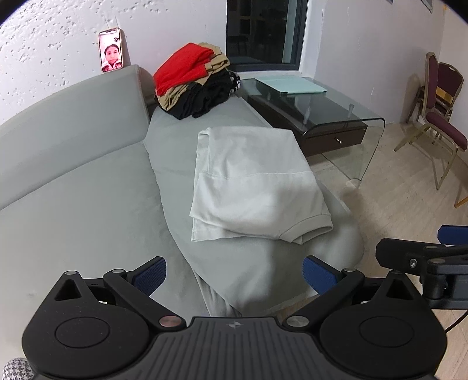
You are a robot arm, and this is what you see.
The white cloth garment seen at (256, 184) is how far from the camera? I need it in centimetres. 35.3 cm
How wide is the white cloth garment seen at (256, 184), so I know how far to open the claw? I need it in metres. 0.204 m
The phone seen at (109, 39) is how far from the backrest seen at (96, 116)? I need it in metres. 0.261 m
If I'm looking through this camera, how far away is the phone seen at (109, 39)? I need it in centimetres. 43.6 cm
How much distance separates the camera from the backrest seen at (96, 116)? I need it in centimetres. 50.2 cm
